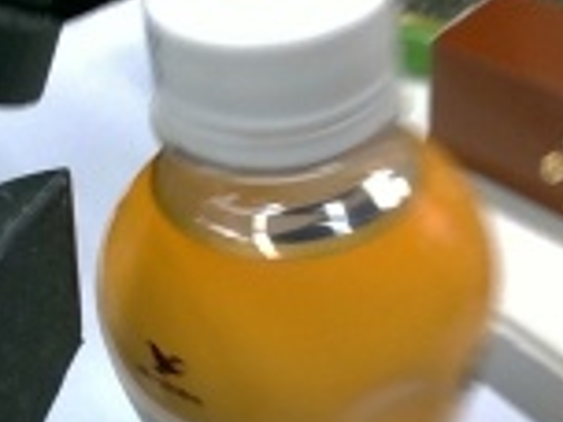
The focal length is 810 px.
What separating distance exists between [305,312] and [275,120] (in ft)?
0.083

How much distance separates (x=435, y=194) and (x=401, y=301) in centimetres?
1.6

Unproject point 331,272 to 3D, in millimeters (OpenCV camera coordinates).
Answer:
(6, 7, 101)

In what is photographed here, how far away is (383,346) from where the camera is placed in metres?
0.103

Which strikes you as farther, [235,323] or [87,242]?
[87,242]

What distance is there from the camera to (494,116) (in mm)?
279

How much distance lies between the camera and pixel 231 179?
0.324 ft

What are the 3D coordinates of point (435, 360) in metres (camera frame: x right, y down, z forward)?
(0.020, 0.020, 0.107)

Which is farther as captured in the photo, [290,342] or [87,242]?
[87,242]

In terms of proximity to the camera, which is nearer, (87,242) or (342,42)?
(342,42)

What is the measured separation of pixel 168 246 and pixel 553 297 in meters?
0.187

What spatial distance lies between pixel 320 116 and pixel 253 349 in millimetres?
31

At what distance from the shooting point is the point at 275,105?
9.0 centimetres

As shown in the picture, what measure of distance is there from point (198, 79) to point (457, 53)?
8.02 inches

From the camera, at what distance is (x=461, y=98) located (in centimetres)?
28.7

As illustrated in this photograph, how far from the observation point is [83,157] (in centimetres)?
34.5

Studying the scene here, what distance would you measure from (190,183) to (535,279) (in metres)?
0.192

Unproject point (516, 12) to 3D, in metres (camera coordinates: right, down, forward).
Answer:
(0.086, -0.072, 0.289)

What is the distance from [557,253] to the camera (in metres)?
0.275

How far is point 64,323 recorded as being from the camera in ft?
0.309

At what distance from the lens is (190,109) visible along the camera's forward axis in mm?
94
